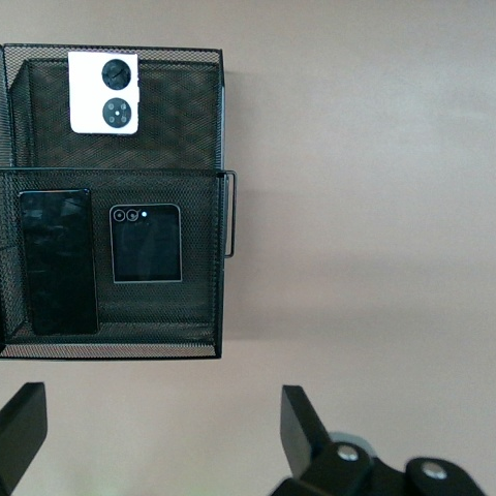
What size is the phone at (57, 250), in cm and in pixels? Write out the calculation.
Real span ≈ 15.3 cm
Edge pixels: (54, 190), (63, 334)
Apparent span = √((63 - 54)² + (334 - 190)²) = 144 px
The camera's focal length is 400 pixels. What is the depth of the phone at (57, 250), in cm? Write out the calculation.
Depth = focal length · real span / apparent span = 400 · 15.3 / 144 = 42.5 cm
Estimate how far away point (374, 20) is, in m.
0.503
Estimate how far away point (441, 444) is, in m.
0.633
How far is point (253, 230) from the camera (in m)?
0.554
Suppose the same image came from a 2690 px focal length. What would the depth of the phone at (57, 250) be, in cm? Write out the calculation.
Depth = focal length · real span / apparent span = 2690 · 15.3 / 144 = 285.8 cm
